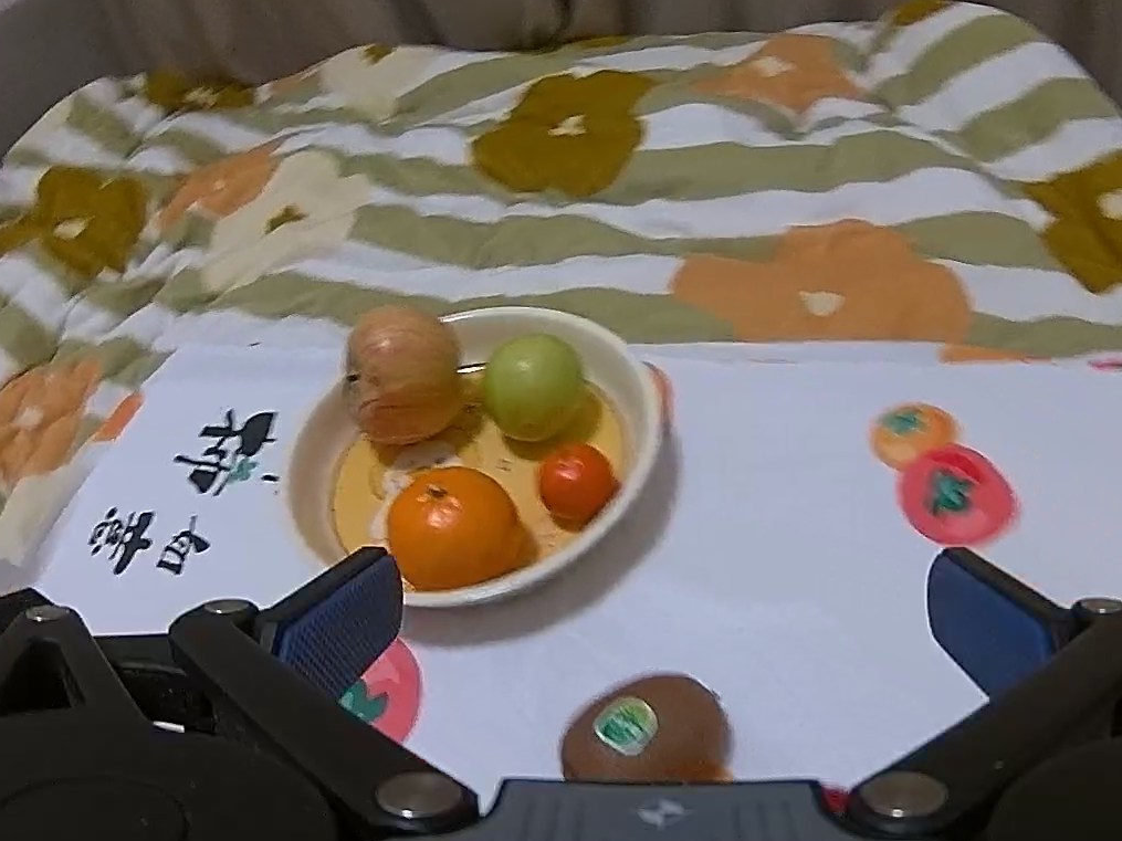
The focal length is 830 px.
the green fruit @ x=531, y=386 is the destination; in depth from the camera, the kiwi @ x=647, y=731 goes farther
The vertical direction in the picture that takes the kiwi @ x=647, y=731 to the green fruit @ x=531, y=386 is up.
